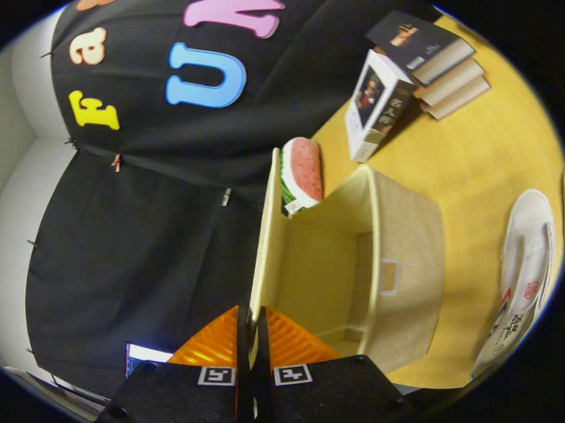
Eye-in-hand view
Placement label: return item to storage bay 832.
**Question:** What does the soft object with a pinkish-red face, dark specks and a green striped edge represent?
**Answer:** It represents a slice of watermelon.

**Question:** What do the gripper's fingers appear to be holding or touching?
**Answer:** The edge of the cream box

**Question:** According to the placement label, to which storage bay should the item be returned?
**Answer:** The item should be returned to storage bay 832.

**Question:** How far into the scene is the watermelon slice toy at (x=302, y=175), counting from the camera?
**Answer:** around 0.627 metres

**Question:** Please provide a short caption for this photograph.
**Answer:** A robot gripper works above a table with books, in front of a black backdrop decorated with colourful letters.

